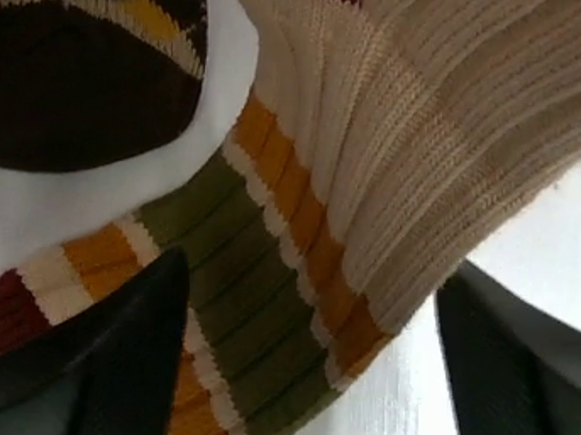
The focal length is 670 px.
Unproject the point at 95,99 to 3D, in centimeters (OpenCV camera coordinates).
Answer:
(-4.9, -3.0, 17.0)

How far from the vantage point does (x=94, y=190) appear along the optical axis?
0.181m

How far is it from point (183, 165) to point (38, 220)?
0.041 meters

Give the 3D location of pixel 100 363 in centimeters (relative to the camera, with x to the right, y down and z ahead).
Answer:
(-2.9, 2.2, 10.4)

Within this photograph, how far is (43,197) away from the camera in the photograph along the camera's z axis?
0.588 ft

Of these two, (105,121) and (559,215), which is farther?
(559,215)

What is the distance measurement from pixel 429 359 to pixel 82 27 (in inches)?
5.03

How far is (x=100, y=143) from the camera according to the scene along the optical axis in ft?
0.574

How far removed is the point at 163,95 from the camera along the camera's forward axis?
0.568ft

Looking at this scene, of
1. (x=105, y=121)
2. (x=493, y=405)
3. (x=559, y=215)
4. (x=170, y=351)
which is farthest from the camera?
(x=559, y=215)

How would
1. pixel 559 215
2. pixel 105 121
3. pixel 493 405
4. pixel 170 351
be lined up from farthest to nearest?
pixel 559 215 → pixel 105 121 → pixel 170 351 → pixel 493 405

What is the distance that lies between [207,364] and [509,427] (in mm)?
72

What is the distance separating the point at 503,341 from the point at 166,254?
7.6 centimetres

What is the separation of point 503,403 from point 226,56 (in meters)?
0.124

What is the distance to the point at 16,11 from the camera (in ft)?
0.528

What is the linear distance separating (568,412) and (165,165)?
0.423 ft

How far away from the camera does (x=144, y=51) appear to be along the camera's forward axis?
168 millimetres

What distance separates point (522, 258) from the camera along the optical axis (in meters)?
0.197

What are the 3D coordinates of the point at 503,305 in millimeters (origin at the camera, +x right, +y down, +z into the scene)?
(38, 15, 116)

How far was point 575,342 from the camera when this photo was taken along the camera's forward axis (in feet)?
0.308

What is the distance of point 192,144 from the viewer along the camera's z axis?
7.34 inches

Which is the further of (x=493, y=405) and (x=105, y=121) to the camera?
(x=105, y=121)
